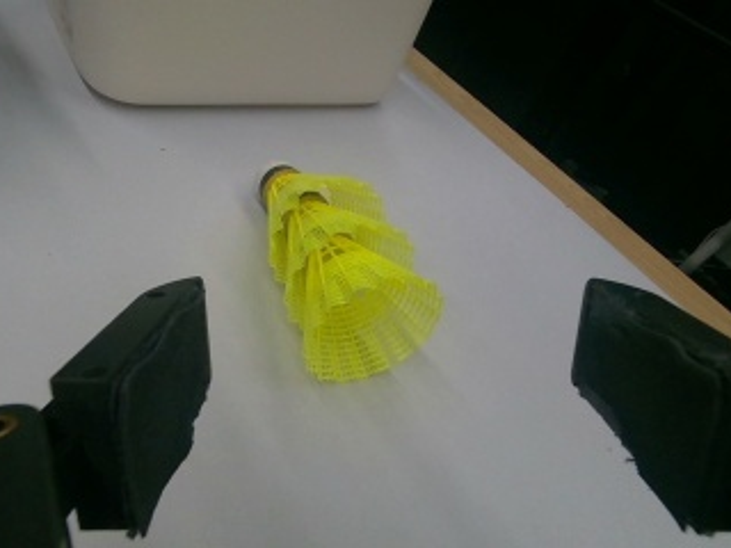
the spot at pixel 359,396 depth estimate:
22.4 cm
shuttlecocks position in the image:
350,284
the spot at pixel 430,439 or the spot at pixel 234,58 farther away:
The spot at pixel 234,58
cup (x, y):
Not in the image
